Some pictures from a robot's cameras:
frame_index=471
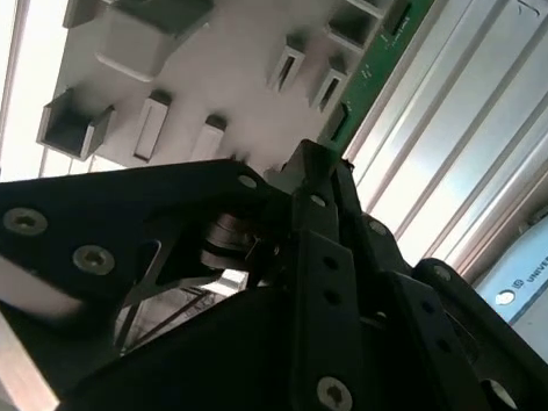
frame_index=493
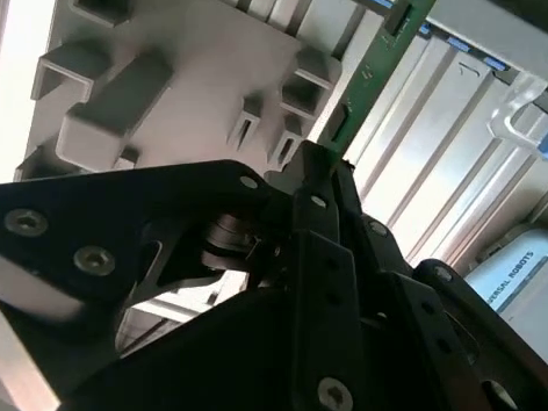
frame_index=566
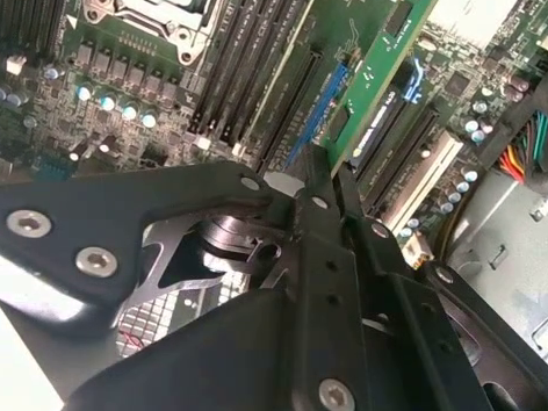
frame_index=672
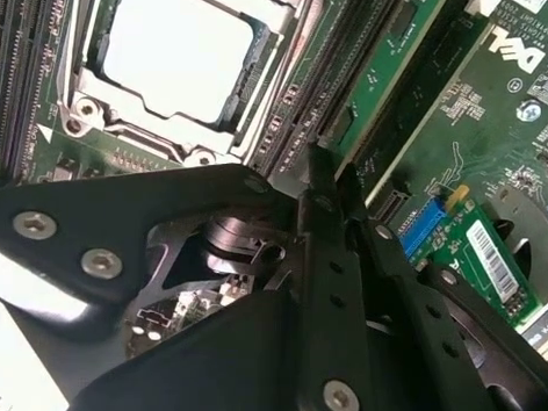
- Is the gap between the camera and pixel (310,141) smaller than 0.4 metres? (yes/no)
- Yes
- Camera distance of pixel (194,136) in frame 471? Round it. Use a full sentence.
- The depth of pixel (194,136) in frame 471 is 0.38 metres.
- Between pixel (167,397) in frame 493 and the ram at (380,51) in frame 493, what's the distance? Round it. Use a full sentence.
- Between pixel (167,397) in frame 493 and the ram at (380,51) in frame 493, the distance is 0.13 metres.
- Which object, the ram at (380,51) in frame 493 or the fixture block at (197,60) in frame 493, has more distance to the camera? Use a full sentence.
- Between the ram at (380,51) in frame 493 and the fixture block at (197,60) in frame 493, the one lying at greater depth is the fixture block.
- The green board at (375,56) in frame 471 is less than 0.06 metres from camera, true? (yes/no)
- No
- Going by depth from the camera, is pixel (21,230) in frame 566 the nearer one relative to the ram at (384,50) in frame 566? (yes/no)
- Yes
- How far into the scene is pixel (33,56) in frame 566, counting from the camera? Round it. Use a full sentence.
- Pixel (33,56) in frame 566 sits 0.27 metres from the camera.
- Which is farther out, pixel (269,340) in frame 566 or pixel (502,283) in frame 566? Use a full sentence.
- Comparing how far pixel (269,340) in frame 566 and pixel (502,283) in frame 566 are from the camera, the farther is pixel (502,283) in frame 566.
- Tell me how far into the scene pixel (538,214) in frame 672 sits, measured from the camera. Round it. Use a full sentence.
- The distance between the lens and pixel (538,214) in frame 672 is 0.14 metres.
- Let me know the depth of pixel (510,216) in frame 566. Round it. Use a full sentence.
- Seen from the camera, pixel (510,216) in frame 566 lies at a depth of 0.27 metres.
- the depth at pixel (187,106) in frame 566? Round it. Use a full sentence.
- The distance between the lens and pixel (187,106) in frame 566 is 0.29 metres.
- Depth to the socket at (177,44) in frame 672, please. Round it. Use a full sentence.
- The socket at (177,44) in frame 672 lies at roughly 0.15 metres from the camera.
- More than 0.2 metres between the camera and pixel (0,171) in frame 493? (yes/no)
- Yes
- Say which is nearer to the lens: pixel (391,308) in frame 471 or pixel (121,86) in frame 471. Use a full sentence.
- Of pixel (391,308) in frame 471 and pixel (121,86) in frame 471, the lower depth value goes to pixel (391,308) in frame 471.
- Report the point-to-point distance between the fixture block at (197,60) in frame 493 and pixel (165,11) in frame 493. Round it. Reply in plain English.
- Straight-line distance, the fixture block at (197,60) in frame 493 to pixel (165,11) in frame 493: 0.04 metres.
